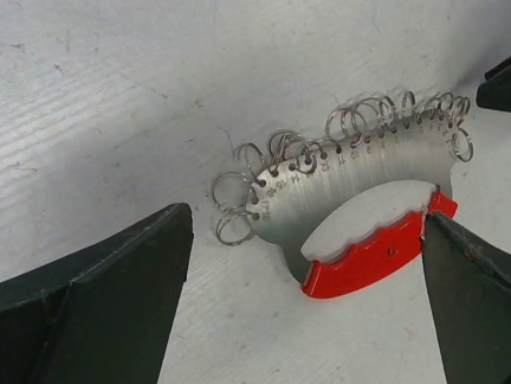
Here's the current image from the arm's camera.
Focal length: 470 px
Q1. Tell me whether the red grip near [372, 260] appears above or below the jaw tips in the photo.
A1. Below

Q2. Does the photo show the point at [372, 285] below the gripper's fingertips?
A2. Yes

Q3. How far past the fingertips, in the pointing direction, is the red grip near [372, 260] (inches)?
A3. 2.0 inches

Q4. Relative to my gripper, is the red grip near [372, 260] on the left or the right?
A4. Right

